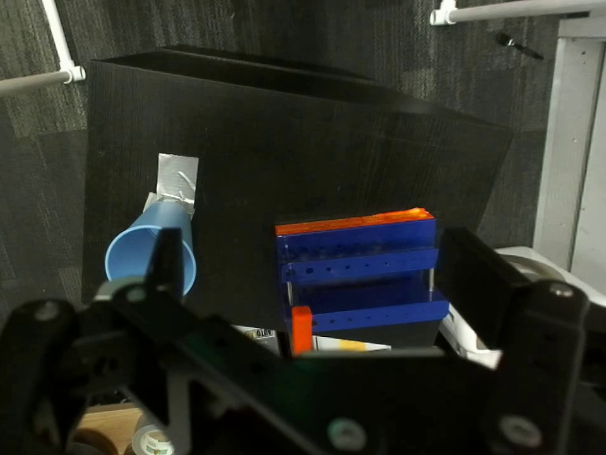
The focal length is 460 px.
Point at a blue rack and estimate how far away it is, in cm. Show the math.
Position in the image: (356, 269)
Edges: (356, 227), (367, 326)
Size in the image = sqrt((367 - 356)**2 + (326 - 227)**2) = 100 px
Actual size ~ 12.1 cm
Depth = focal length * actual size / size in the image = 460 * 12.1 / 100 = 55.7 cm
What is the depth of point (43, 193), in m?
1.603
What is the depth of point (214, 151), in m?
0.567
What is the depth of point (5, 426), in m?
0.075
